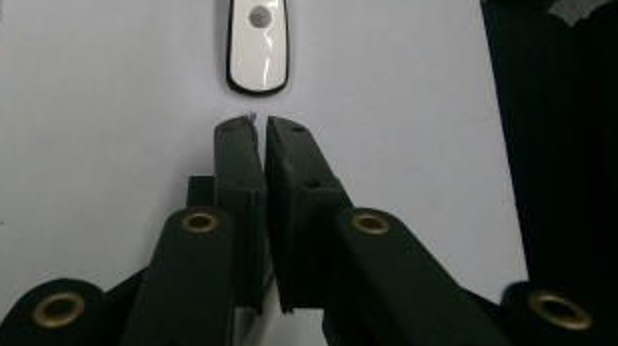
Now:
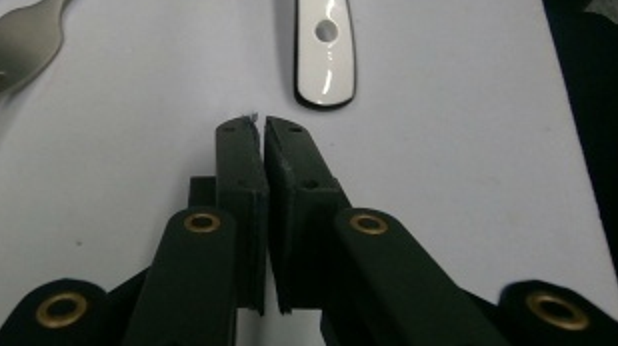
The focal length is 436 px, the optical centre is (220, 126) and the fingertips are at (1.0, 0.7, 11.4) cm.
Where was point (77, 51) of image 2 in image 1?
[12, 30]
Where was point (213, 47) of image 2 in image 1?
[150, 30]
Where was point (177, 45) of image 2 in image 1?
[114, 27]
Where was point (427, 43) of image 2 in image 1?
[363, 33]
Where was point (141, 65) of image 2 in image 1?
[77, 46]
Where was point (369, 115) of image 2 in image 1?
[301, 101]
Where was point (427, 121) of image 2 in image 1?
[357, 109]
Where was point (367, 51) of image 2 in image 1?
[303, 39]
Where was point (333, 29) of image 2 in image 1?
[267, 15]
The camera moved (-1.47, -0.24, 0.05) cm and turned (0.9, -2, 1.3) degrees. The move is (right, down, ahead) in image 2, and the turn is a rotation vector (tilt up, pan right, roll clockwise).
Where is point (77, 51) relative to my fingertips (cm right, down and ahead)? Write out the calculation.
Same point in image 1: (12, 30)
Lens distortion: small
With the camera's turn undone = (12, 30) rotated by (-0.9, 2, -1.3) degrees = (29, 43)
Parallax in x = 29 - 77 = -48 px
Pixels from centre = 29 - 220 = -191 px
Depth = (focal length * move right - pixels from centre * move ahead) / parallax = (436 * (-1.47) - (-191) * 0.05) / (-48) = (-640.92 - (-9.55)) / (-48) = -631.37 / (-48) = 13.2 cm
Right of the camera = (x - centre x) * depth / focal length = (77 - 220) * 13.2 / 436 = -4.3 cm
Down from the camera = (y - centre y) * depth / focal length = (51 - 126) * 13.2 / 436 = -2.3 cm
From the fingertips = (right, down, depth) - fingertips = (-4.3, -2.3, 13.2) - (1.0, 0.7, 11.4) = (-5.3, -3.0, 1.8) cm
Would the fingertips close on that exact spot? no
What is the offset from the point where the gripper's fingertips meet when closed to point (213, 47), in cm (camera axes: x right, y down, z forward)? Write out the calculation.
Same point in image 1: (150, 30)
Lens distortion: small
With the camera's turn undone = (150, 30) rotated by (-0.9, 2, -1.3) degrees = (164, 39)
Parallax in x = 164 - 213 = -49 px
Pixels from centre = 164 - 220 = -56 px
Depth = (focal length * move right - pixels from centre * move ahead) / parallax = (436 * (-1.47) - (-56) * 0.05) / (-49) = (-640.92 - (-2.8)) / (-49) = -638.12 / (-49) = 13.0 cm
Right of the camera = (x - centre x) * depth / focal length = (213 - 220) * 13.0 / 436 = -0.2 cm
Down from the camera = (y - centre y) * depth / focal length = (47 - 126) * 13.0 / 436 = -2.4 cm
From the fingertips = (right, down, depth) - fingertips = (-0.2, -2.4, 13.0) - (1.0, 0.7, 11.4) = (-1.2, -3.1, 1.6) cm
Would the fingertips close on that exact spot? no
